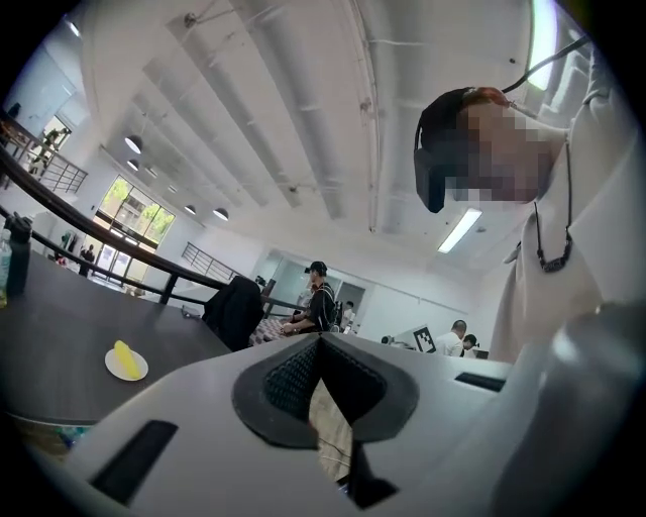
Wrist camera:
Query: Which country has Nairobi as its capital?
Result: Kenya
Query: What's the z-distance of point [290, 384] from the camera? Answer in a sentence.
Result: The camera sees point [290, 384] at a depth of 69 millimetres.
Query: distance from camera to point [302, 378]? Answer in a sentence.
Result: Point [302, 378] is at a depth of 80 millimetres.
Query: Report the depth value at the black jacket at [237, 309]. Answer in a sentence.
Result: The depth of the black jacket at [237, 309] is 1002 millimetres.
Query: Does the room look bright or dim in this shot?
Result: Bright
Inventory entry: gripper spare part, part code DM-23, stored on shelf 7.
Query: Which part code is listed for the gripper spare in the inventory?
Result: The part code listed is DM-23.
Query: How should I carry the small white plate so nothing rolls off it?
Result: Keep it level and move slowly
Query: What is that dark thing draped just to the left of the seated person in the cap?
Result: A black jacket
